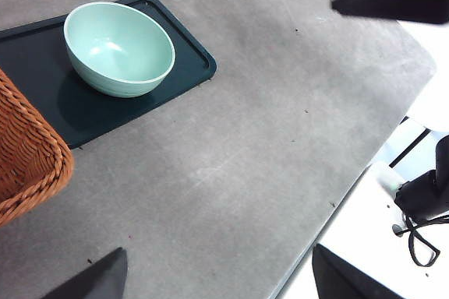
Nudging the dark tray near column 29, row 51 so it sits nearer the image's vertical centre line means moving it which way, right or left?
Right
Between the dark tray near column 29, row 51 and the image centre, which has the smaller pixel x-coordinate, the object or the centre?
The object
